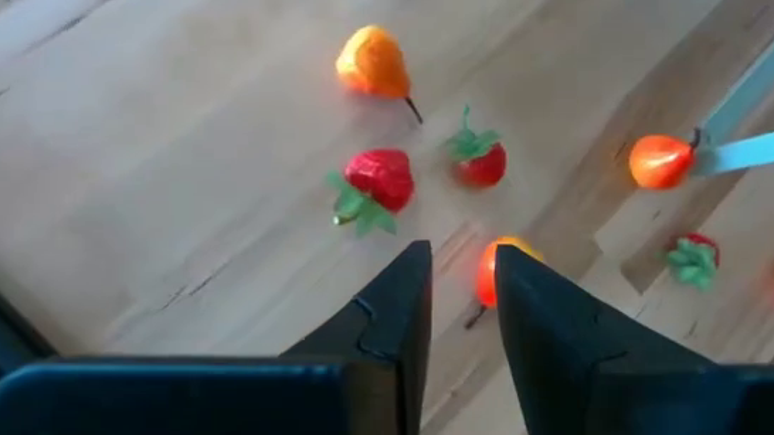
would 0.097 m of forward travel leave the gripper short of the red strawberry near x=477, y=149 Yep
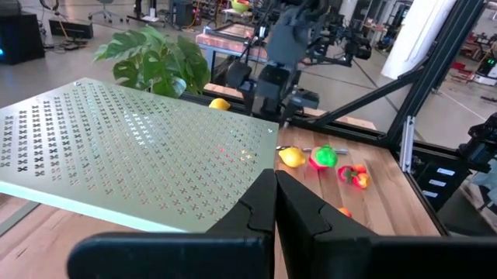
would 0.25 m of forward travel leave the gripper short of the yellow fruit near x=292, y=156 Yep
